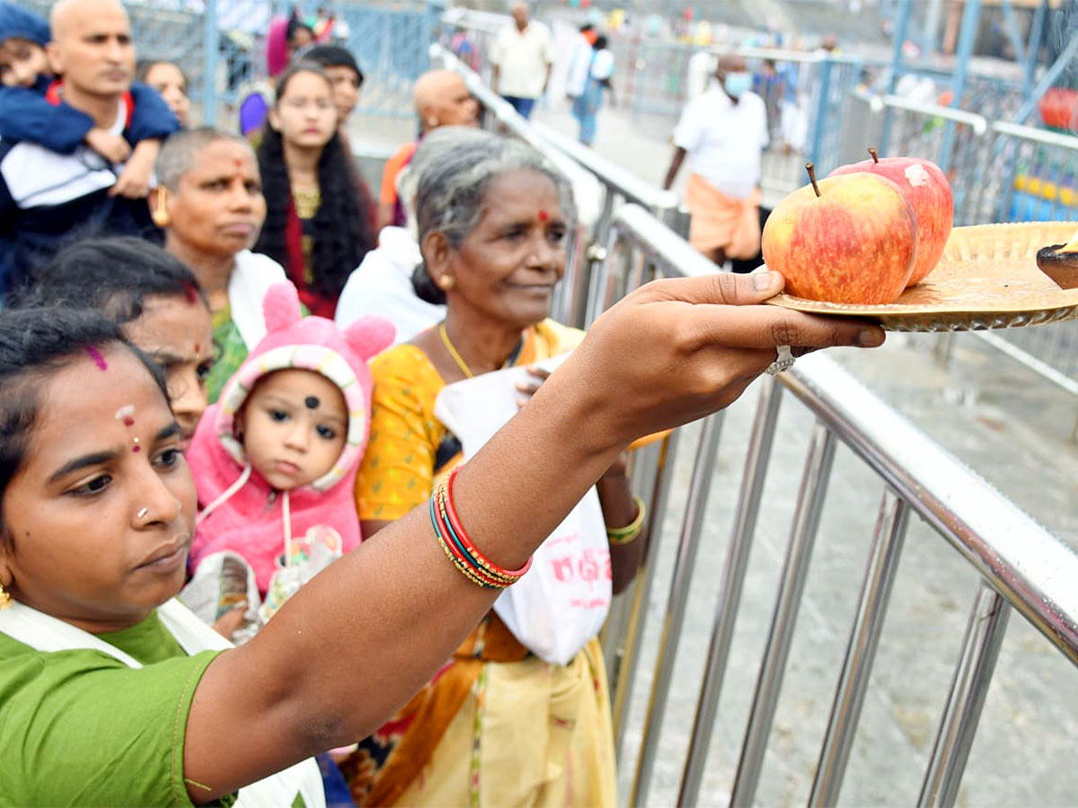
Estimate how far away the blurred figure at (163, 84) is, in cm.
516.8
